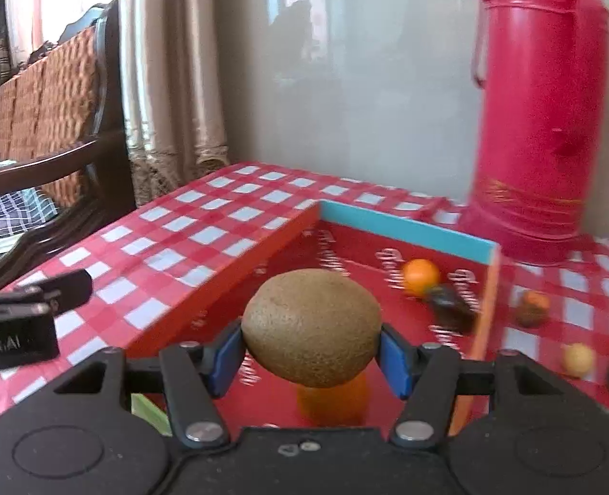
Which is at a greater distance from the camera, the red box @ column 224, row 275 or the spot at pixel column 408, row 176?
the spot at pixel column 408, row 176
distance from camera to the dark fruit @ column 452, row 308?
~24.0 cm
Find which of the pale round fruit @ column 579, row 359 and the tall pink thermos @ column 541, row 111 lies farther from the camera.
the tall pink thermos
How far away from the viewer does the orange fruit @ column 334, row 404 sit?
~18.1 cm
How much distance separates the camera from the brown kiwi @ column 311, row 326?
~11.0 cm
